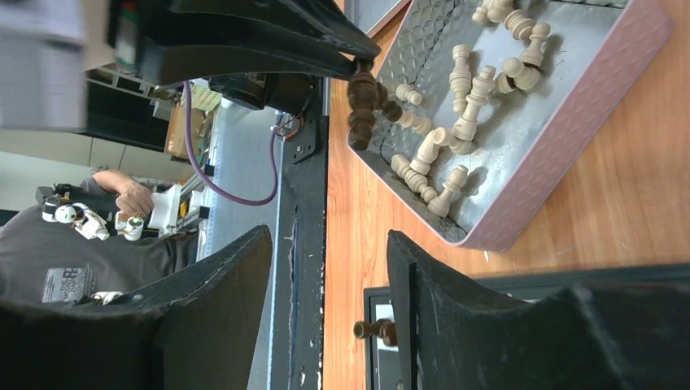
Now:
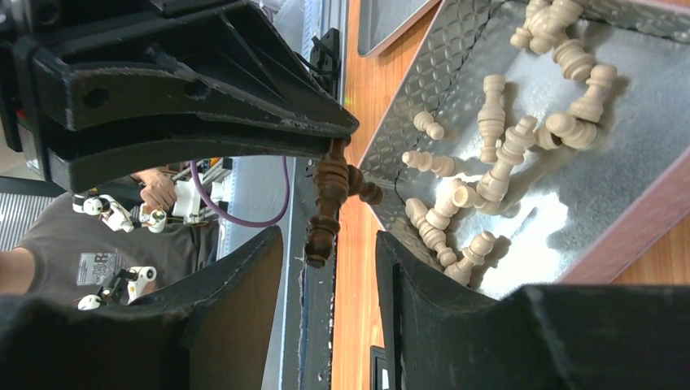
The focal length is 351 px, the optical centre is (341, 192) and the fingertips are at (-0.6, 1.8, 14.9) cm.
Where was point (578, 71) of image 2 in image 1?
[523, 30]
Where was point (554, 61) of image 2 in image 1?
[506, 28]
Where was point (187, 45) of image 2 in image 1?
out of view
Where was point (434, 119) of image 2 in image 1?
[413, 88]
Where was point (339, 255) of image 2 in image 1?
[329, 226]
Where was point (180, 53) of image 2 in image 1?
out of view
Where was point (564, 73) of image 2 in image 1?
[513, 34]
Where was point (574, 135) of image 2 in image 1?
[523, 76]
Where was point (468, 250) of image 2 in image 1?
[446, 182]
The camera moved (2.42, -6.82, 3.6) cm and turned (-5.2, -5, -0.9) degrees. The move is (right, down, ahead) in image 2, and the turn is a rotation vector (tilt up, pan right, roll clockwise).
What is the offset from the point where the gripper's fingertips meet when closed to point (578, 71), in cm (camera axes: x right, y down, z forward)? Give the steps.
In image 1: (523, 30)
Lens distortion: small
Corrected for the turn = (523, 30) rotated by (5.2, 5, 0.9) degrees = (577, -17)
Shift in y = -17 - 71 = -88 px
Pixels from centre = -17 - 192 = -209 px
Depth = (focal length · move down - pixels from centre · move ahead) / shift = (351 · (-6.82) - (-209) · 3.6) / (-88) = (-2393.82 - (-752.4)) / (-88) = -1641.42 / (-88) = 18.7 cm
Right of the camera ≈ 12.9 cm
Down from the camera ≈ -6.6 cm
From the fingertips = (right, down, depth) - fingertips = (12.9, -6.6, 18.7) - (-0.6, 1.8, 14.9) = (13.5, -8.4, 3.8) cm
If I closed now, would that point be between the fingertips? no
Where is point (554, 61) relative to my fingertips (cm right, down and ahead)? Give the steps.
In image 1: (506, 28)
Lens distortion: small
Corrected for the turn = (506, 28) rotated by (5.2, 5, 0.9) degrees = (558, -19)
Shift in y = -19 - 61 = -80 px
Pixels from centre = -19 - 192 = -211 px
Depth = (focal length · move down - pixels from centre · move ahead) / shift = (351 · (-6.82) - (-211) · 3.6) / (-80) = (-2393.82 - (-759.6)) / (-80) = -1634.22 / (-80) = 20.4 cm
Right of the camera ≈ 12.6 cm
Down from the camera ≈ -7.8 cm
From the fingertips = (right, down, depth) - fingertips = (12.6, -7.8, 20.4) - (-0.6, 1.8, 14.9) = (13.2, -9.6, 5.5) cm
If I closed now, would that point be between the fingertips? no
